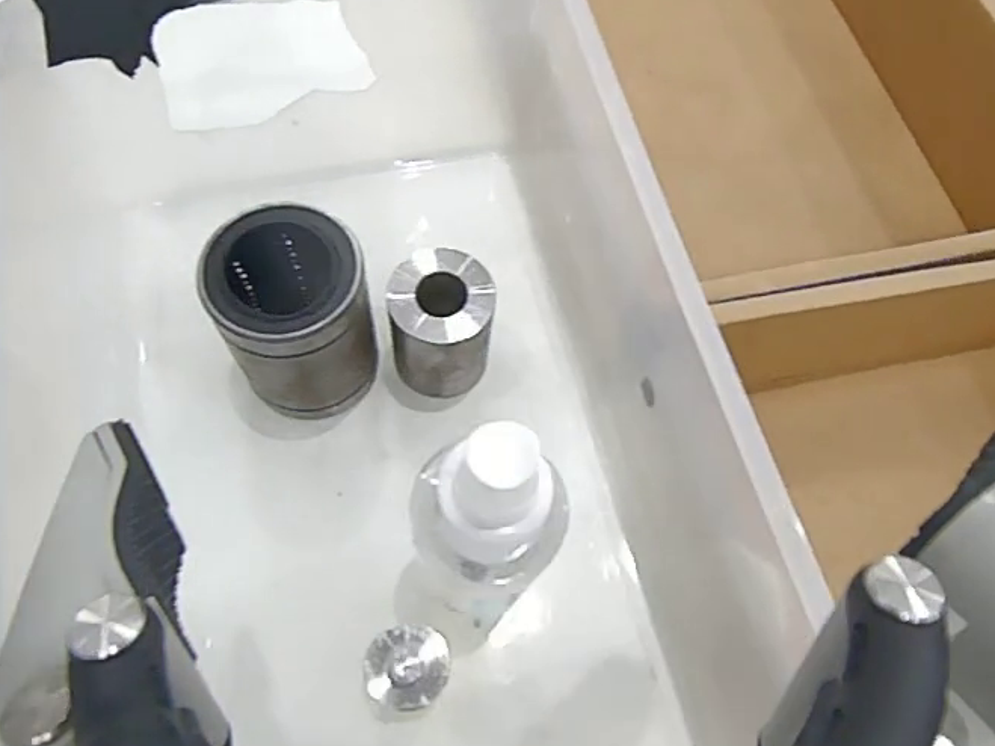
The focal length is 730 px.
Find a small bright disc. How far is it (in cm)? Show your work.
Pixel: (408, 669)
Edge pixels: (404, 711), (409, 625)
Span in pixels = √((409 − 404)² + (711 − 625)²) = 86 px
Actual span ≈ 2.4 cm
Distance = focal length × actual span / span in pixels = 730 × 2.4 / 86 = 20.4 cm
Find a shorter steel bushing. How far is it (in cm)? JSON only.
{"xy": [446, 317], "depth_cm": 26.5}
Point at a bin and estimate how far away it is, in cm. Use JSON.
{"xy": [639, 215], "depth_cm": 22.2}
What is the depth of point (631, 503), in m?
0.274
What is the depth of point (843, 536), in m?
0.281
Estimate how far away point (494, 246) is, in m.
0.321
